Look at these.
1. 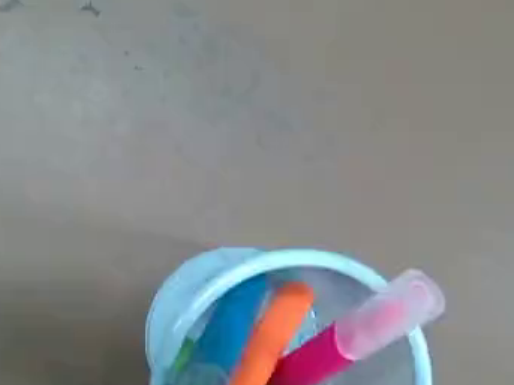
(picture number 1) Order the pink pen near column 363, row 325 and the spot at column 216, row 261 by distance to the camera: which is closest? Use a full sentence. For the pink pen near column 363, row 325 versus the spot at column 216, row 261, closer to the camera is the pink pen near column 363, row 325.
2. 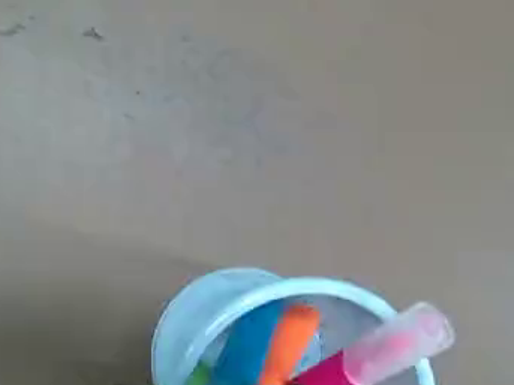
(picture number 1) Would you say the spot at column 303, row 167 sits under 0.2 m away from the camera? no
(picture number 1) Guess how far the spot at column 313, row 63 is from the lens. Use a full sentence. The spot at column 313, row 63 appears at a camera distance of 0.280 m.
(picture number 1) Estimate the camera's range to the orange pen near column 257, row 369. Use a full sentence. The camera sees the orange pen near column 257, row 369 at a depth of 0.181 m.
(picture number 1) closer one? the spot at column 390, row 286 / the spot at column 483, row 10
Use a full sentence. The nearer to the camera, of the spot at column 390, row 286 and the spot at column 483, row 10, is the spot at column 390, row 286.
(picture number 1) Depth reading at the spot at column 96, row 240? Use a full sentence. The depth of the spot at column 96, row 240 is 0.250 m.
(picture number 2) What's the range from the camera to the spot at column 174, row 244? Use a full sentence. Seen from the camera, the spot at column 174, row 244 lies at a depth of 0.257 m.
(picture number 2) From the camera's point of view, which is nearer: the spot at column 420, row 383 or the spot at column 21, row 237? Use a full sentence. Looking at the spot at column 420, row 383 and the spot at column 21, row 237, what sits nearer the lens is the spot at column 420, row 383.
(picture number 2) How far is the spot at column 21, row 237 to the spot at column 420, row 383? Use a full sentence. distance from the spot at column 21, row 237 to the spot at column 420, row 383 is roughly 0.168 m
